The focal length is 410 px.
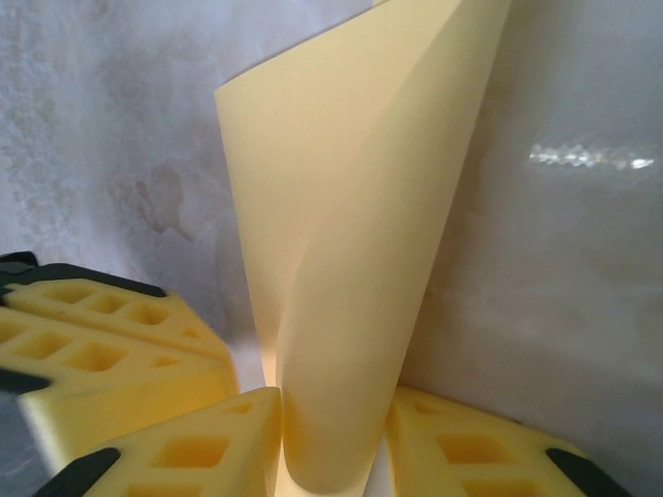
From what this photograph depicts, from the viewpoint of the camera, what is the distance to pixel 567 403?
67 mm

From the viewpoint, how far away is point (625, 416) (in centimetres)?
6.1

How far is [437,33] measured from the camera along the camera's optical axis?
0.200 feet

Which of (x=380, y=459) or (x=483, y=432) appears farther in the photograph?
(x=380, y=459)

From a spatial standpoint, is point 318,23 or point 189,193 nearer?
point 318,23

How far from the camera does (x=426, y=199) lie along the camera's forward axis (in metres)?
0.066

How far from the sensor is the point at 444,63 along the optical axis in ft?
0.199

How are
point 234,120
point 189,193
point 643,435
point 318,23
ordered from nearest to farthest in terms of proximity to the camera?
point 643,435 → point 318,23 → point 234,120 → point 189,193

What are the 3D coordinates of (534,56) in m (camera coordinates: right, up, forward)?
(0.030, 0.029, 0.060)

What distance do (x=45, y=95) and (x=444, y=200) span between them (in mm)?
254

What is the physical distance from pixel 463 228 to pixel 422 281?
12 millimetres

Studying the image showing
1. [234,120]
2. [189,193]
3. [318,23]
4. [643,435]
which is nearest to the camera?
[643,435]

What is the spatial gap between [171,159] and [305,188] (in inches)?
2.88

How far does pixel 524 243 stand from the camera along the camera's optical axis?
66mm

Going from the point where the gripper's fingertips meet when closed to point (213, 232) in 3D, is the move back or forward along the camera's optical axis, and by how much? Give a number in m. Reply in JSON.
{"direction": "forward", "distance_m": 0.039}

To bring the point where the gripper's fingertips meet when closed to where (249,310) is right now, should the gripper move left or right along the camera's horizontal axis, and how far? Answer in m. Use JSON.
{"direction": "left", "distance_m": 0.026}

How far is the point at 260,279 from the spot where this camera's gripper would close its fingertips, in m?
0.041

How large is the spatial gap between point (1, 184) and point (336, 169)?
0.436 metres

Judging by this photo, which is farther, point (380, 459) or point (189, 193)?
point (189, 193)

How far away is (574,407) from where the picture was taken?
0.217ft

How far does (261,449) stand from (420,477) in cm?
2.9

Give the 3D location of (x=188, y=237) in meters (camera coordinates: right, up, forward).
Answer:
(-0.051, 0.006, 0.145)

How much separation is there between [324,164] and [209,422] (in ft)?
0.179

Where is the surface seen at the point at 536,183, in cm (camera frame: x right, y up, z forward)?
(3.2, 1.1, 6.3)

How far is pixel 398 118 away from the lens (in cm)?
6.5

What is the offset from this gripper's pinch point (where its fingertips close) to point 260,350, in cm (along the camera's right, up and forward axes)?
(-2.3, 0.5, 3.4)

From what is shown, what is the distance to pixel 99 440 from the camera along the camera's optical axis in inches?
3.20
